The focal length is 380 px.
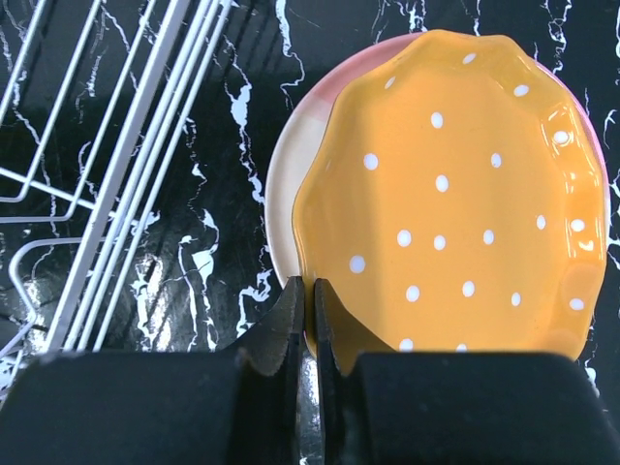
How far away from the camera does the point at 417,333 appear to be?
18.0 cm

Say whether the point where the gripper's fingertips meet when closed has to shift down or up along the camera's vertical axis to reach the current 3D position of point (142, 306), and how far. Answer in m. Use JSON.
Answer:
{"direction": "down", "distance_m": 0.029}

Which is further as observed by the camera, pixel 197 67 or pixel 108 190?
pixel 197 67

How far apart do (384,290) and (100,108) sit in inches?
8.74

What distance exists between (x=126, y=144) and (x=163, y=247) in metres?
0.127

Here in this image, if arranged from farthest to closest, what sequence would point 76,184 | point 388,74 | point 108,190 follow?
point 76,184 → point 388,74 → point 108,190

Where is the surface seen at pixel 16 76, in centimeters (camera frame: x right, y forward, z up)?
(-19.7, 24.9, 10.7)

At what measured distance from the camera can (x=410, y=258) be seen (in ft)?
0.582

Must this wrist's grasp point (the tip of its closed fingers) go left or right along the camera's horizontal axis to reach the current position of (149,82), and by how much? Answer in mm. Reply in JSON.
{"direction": "left", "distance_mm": 61}

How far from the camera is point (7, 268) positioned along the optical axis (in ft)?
0.837

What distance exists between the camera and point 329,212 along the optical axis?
16.9 cm

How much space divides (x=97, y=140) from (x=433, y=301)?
23.5cm

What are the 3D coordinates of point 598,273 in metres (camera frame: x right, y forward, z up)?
(0.141, 0.186, -0.018)

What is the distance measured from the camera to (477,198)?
18.2 centimetres

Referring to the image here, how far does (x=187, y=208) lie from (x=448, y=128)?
0.567 feet

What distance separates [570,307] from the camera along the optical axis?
0.612 ft

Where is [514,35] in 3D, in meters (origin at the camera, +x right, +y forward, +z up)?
(0.140, 0.261, 0.140)

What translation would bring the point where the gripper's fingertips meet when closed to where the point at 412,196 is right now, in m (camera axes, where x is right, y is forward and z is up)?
(0.048, 0.028, 0.038)

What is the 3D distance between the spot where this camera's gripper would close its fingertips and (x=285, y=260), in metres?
0.076

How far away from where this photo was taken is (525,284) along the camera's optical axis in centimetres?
18.7

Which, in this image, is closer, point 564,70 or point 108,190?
point 108,190

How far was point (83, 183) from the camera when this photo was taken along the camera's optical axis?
0.254 meters

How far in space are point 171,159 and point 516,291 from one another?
0.223 metres

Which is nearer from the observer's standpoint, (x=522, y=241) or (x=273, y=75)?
(x=522, y=241)

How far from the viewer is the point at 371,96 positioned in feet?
0.557

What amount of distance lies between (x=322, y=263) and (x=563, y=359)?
0.133 metres

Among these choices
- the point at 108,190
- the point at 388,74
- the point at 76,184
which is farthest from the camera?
the point at 76,184
